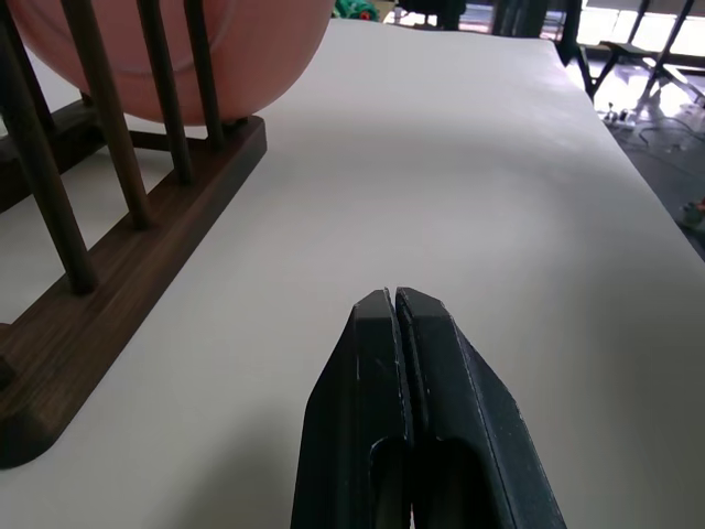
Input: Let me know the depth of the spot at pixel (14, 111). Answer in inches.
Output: 4.4 inches.
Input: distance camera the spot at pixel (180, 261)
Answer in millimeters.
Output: Looks like 181 millimeters.
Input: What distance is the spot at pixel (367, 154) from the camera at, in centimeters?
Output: I'd estimate 27.8 centimeters.
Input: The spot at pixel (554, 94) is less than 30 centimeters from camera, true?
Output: no
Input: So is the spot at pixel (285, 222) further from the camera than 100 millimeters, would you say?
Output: yes
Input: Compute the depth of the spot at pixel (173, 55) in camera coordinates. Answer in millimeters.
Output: 212 millimeters or so.
